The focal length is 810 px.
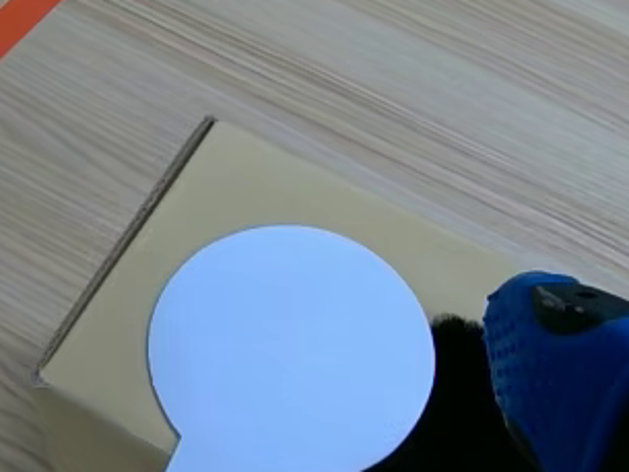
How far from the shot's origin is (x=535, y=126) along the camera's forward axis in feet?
1.357

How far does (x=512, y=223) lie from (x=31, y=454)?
23.2 cm

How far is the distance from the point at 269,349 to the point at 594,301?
0.113 m

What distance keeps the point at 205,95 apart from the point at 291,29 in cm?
6.4

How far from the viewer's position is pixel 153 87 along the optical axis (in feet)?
1.241

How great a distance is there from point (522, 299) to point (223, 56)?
308 millimetres

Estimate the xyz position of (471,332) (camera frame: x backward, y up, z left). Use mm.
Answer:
(-223, -26, -42)

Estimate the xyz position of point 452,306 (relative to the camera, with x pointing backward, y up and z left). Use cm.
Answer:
(-22.7, -2.0, -3.8)

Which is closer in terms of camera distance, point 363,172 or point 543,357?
point 543,357

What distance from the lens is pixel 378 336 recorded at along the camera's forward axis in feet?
0.693

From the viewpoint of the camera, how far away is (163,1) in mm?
409

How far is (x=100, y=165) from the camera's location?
0.349 metres

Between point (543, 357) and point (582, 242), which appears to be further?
point (582, 242)

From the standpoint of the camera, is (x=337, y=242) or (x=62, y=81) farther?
(x=62, y=81)

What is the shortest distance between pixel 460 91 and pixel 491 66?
2.7 centimetres

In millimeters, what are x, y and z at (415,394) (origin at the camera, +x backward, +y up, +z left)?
(-204, -40, -25)

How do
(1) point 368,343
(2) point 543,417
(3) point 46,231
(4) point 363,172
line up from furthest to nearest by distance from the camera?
1. (4) point 363,172
2. (3) point 46,231
3. (1) point 368,343
4. (2) point 543,417

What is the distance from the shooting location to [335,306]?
21.4cm

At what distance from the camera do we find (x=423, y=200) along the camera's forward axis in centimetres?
37.6

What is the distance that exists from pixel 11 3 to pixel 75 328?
0.814 feet

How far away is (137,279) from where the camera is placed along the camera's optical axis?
8.37 inches

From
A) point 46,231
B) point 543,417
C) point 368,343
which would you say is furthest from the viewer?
point 46,231

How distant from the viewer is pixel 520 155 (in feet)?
1.318
